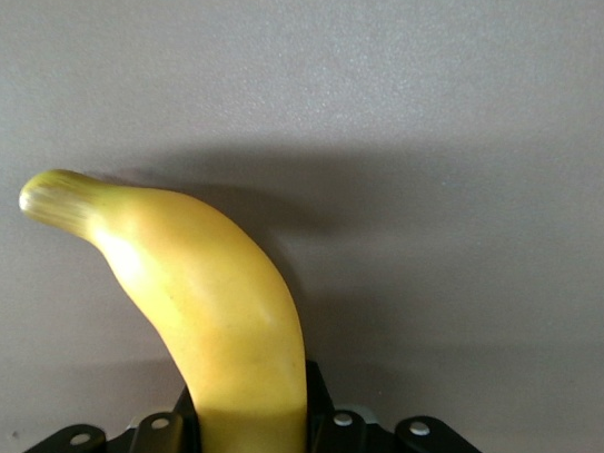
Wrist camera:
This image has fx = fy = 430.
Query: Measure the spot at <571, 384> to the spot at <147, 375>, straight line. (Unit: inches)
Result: approx. 5.8 inches
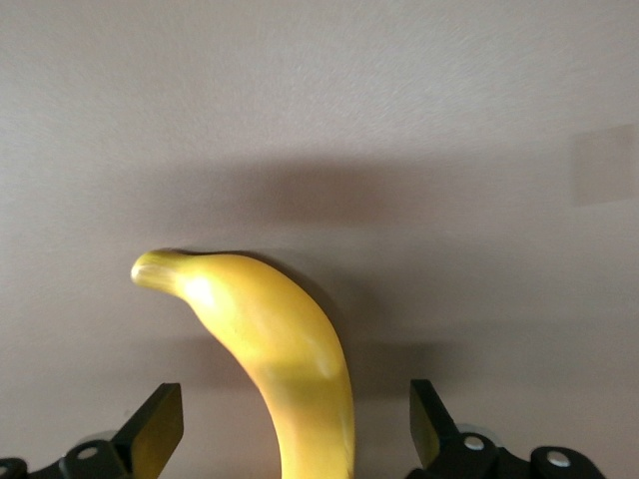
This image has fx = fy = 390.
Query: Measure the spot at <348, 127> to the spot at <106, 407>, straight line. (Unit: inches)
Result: approx. 7.3 inches
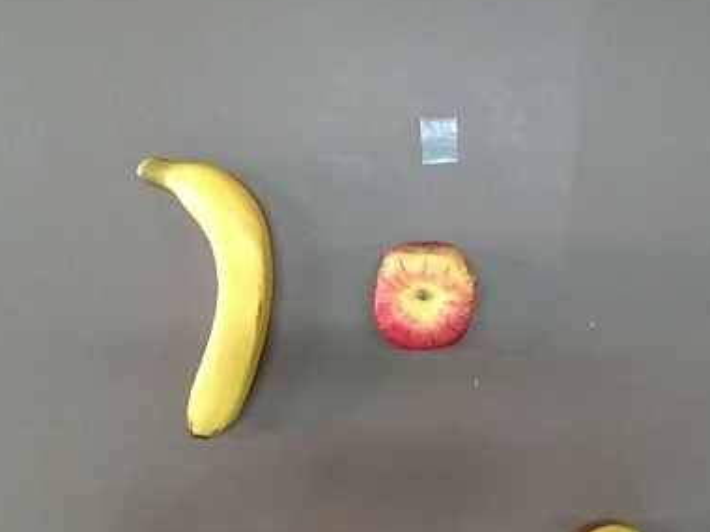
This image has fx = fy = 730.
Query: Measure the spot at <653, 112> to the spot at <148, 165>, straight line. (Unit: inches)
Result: approx. 13.3 inches
